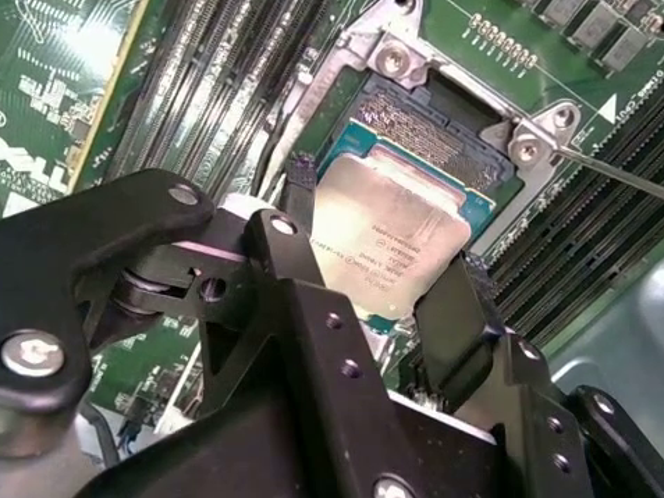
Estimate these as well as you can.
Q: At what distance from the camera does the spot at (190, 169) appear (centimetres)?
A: Looks like 16.6 centimetres.
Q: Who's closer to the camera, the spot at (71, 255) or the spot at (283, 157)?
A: Closer: the spot at (71, 255)
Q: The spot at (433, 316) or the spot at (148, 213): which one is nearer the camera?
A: the spot at (148, 213)
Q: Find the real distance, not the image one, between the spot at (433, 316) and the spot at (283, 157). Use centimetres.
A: They're about 6.3 centimetres apart.
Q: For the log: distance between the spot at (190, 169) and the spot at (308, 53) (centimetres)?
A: ~4.9 centimetres
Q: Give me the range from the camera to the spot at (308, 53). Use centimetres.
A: 15.0 centimetres.
